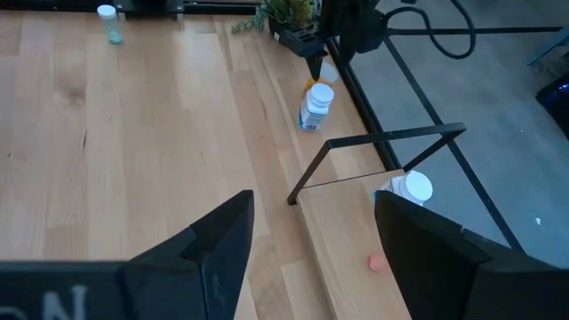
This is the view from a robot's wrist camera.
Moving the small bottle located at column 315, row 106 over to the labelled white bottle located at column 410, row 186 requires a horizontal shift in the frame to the right.
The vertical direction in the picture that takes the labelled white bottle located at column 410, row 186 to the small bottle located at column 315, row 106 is up.
